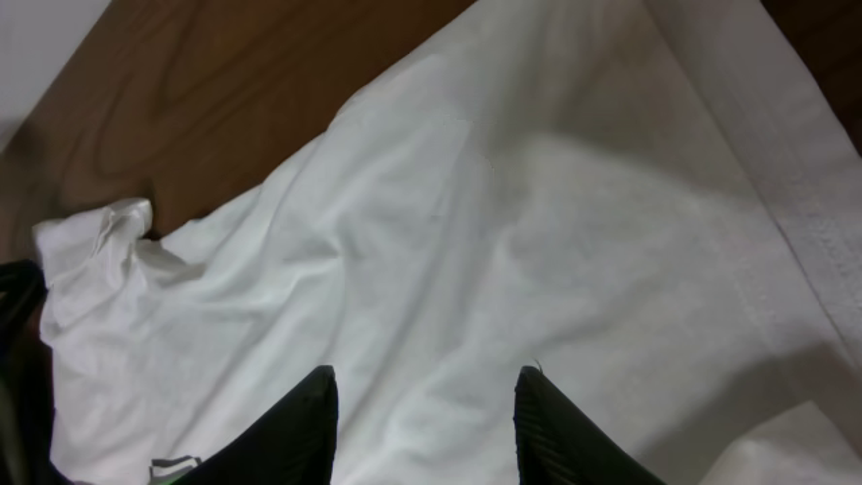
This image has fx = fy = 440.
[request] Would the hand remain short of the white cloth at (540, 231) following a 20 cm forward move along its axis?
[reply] no
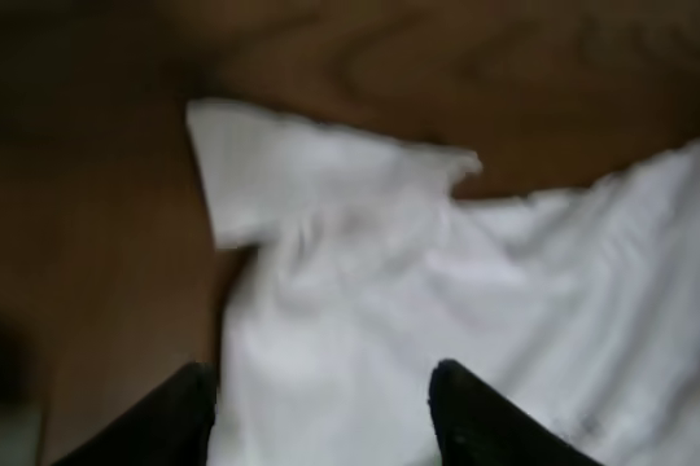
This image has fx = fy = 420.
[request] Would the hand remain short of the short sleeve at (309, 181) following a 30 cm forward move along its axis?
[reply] no
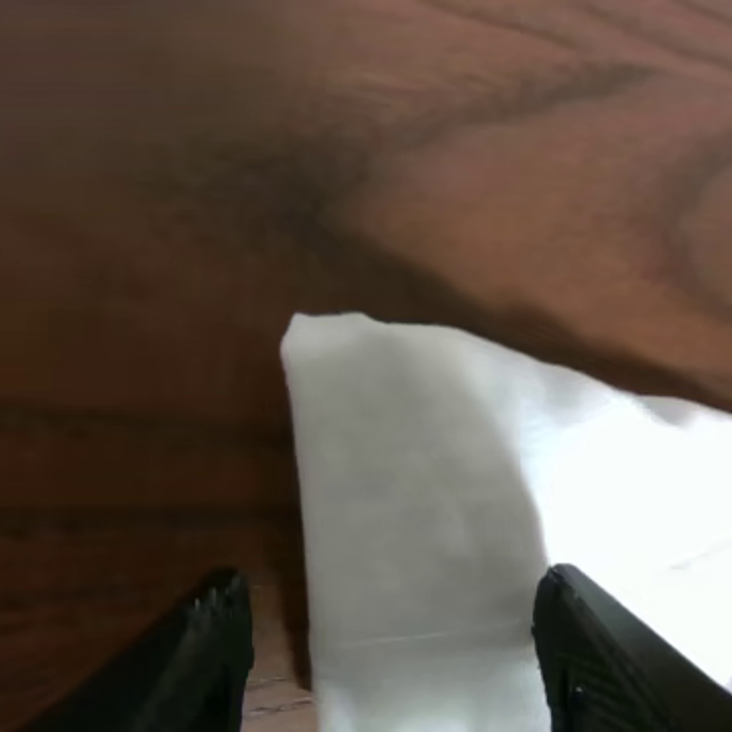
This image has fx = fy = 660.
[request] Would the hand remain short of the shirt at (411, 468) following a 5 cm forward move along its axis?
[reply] no
